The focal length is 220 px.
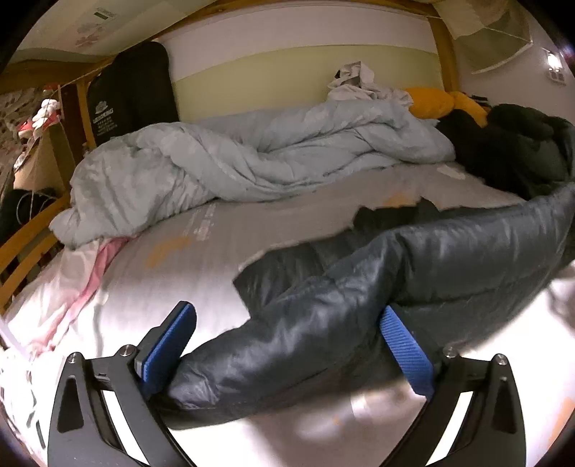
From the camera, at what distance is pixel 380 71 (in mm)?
790

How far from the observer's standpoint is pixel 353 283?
0.340ft

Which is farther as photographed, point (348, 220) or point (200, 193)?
point (200, 193)

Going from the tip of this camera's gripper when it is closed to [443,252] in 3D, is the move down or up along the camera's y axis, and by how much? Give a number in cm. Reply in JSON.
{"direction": "up", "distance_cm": 2.7}

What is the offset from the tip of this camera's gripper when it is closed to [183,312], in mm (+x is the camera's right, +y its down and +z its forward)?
(-50, 1, -34)

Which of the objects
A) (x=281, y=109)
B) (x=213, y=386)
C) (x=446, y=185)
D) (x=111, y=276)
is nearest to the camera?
(x=213, y=386)

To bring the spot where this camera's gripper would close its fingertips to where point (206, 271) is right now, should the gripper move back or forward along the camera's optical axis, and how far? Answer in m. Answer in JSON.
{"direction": "forward", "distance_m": 0.265}

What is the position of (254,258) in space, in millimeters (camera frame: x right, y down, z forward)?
(-58, 34, 408)

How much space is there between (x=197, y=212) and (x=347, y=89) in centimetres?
75.9

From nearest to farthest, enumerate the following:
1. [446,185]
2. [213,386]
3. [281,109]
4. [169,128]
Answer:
[213,386]
[446,185]
[169,128]
[281,109]

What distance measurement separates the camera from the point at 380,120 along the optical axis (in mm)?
592

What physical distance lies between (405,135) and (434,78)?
2.463 ft

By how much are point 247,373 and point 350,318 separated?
53 mm

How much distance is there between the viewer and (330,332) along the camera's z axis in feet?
0.306

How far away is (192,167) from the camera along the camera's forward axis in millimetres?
580

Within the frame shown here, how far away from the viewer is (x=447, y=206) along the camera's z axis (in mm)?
411

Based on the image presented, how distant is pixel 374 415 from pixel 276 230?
0.395 meters

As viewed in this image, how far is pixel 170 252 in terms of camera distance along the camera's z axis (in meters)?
0.482

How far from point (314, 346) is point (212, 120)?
2.796 ft

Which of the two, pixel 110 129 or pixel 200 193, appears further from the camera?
pixel 110 129

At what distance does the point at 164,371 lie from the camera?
0.232 ft

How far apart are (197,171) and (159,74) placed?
2.118 feet

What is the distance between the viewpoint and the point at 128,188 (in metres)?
0.549

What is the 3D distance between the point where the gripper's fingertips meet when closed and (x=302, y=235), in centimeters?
31.5

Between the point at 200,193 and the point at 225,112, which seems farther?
the point at 225,112

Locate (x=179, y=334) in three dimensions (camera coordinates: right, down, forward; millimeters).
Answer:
(-50, 44, 88)

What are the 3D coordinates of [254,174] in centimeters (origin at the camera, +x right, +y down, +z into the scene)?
(-8.2, -17.3, 55.9)
